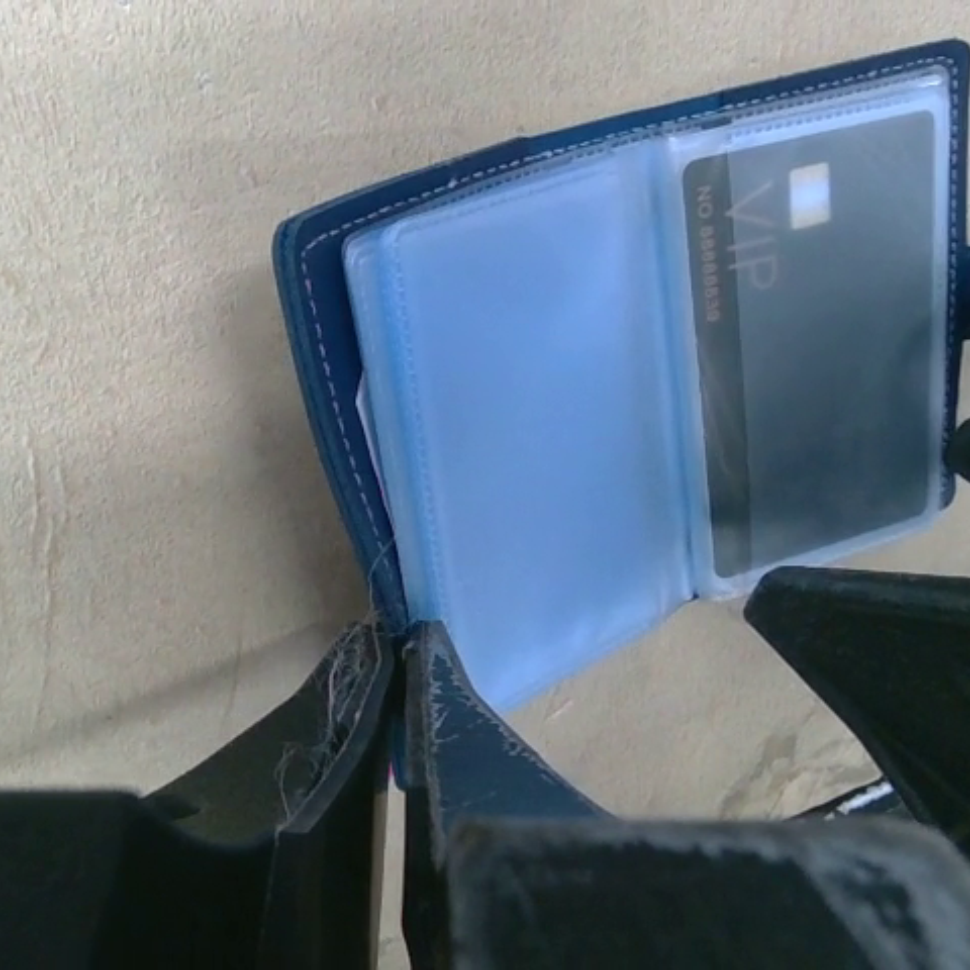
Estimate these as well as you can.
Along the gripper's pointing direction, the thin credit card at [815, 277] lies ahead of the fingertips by 6 cm.
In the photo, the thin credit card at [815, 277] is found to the right of the gripper.
